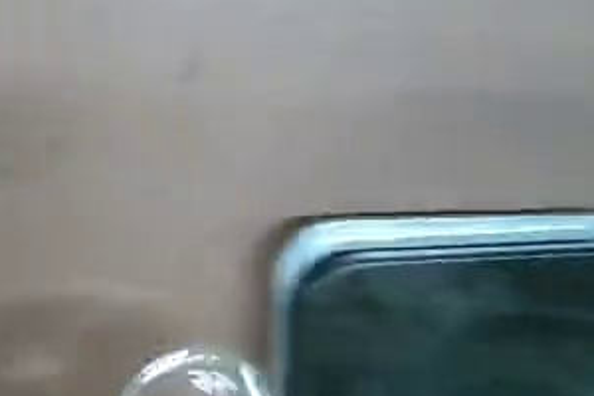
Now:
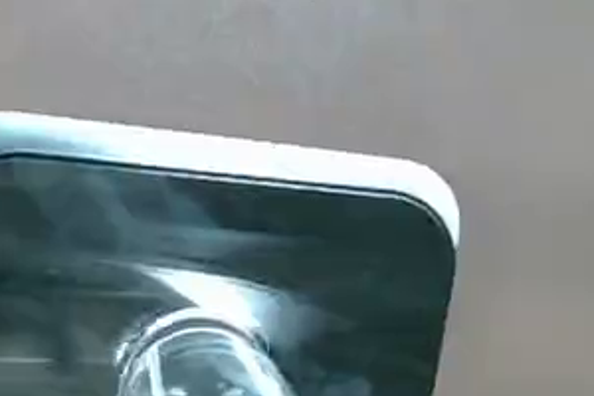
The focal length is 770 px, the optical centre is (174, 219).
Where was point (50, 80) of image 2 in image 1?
[346, 184]
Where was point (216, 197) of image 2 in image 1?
[507, 270]
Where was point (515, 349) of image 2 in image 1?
out of view
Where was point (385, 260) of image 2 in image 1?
out of view
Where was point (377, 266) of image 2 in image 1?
out of view
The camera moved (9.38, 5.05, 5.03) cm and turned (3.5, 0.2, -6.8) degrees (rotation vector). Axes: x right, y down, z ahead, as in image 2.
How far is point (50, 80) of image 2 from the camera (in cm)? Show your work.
Match in image 1: (346, 184)
Lens distortion: small
With the camera's turn undone = (346, 184) rotated by (-3.5, -0.2, 6.8) degrees = (343, 251)
Parallax in x = 343 - 50 = 293 px
Pixels from centre = 343 - 174 = 169 px
Depth = (focal length * move right - pixels from centre * move ahead) / parallax = (770 * 9.38 - 169 * 5.03) / 293 = (7222.6 - 850.07) / 293 = 6372.53 / 293 = 21.7 cm
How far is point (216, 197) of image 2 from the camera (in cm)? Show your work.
Match in image 1: (507, 270)
Lens distortion: small
With the camera's turn undone = (507, 270) rotated by (-3.5, -0.2, 6.8) degrees = (495, 357)
Parallax in x = 495 - 216 = 279 px
Pixels from centre = 495 - 174 = 321 px
Depth = (focal length * move right - pixels from centre * move ahead) / parallax = (770 * 9.38 - 321 * 5.03) / 279 = (7222.6 - 1614.63) / 279 = 5607.97 / 279 = 20.1 cm
